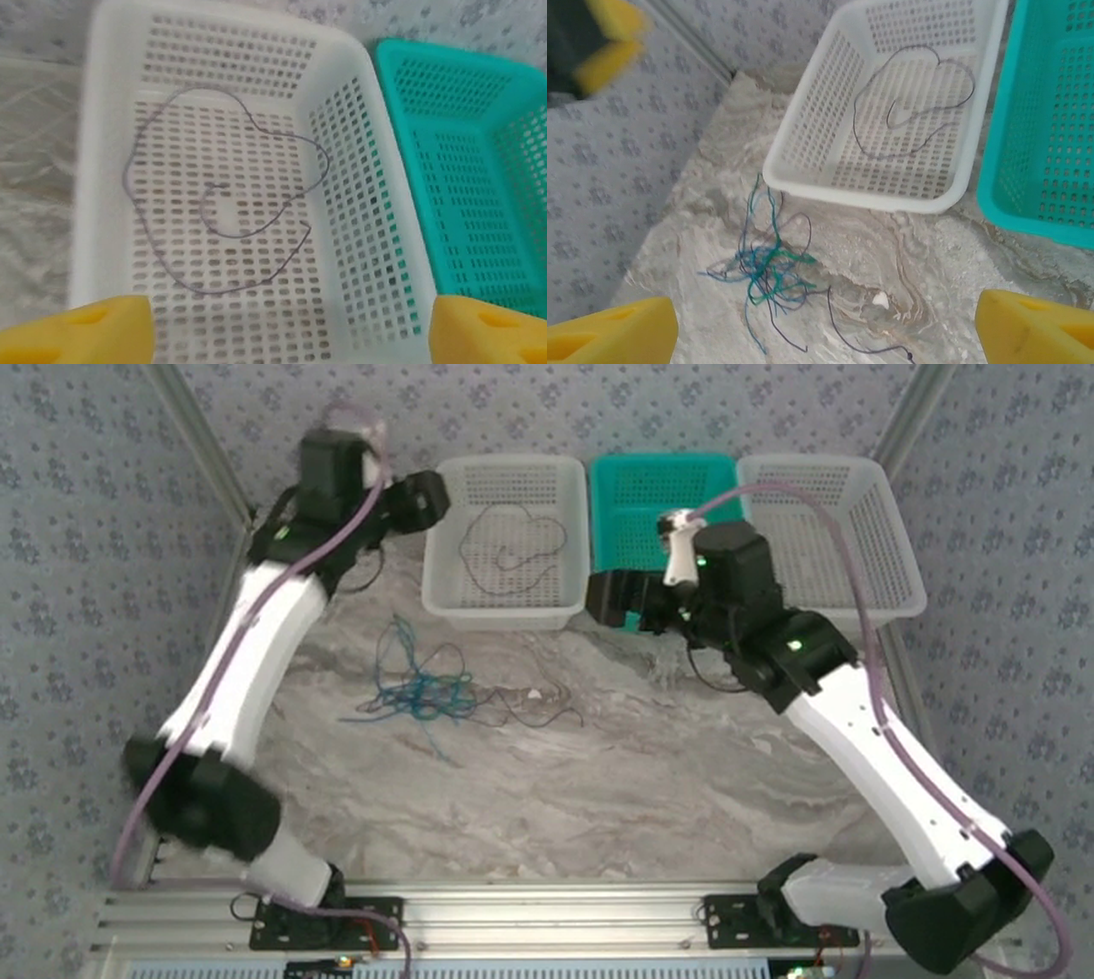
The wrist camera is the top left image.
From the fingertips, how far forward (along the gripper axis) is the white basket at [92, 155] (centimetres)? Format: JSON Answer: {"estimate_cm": 22.2}
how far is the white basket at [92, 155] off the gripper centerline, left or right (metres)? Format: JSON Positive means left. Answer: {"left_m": 0.135}
